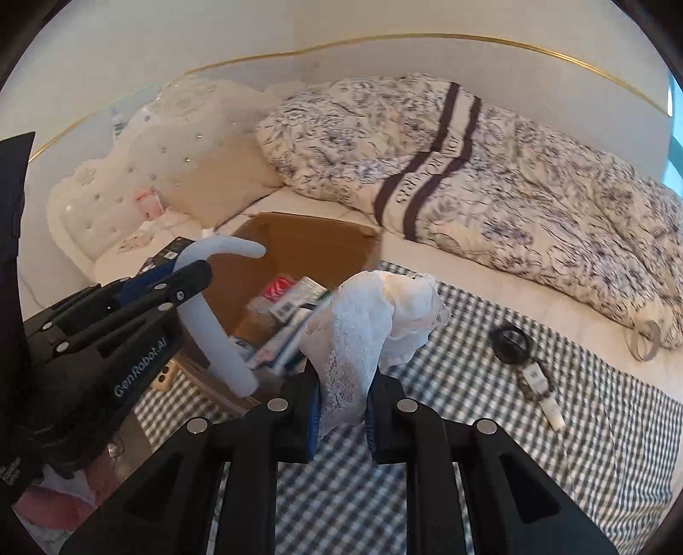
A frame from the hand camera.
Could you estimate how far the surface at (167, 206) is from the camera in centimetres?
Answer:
about 91.0 cm
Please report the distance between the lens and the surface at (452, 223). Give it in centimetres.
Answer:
about 51.1 cm
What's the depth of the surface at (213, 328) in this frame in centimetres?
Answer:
about 15.5 cm
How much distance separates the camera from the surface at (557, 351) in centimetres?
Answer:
about 32.2 cm
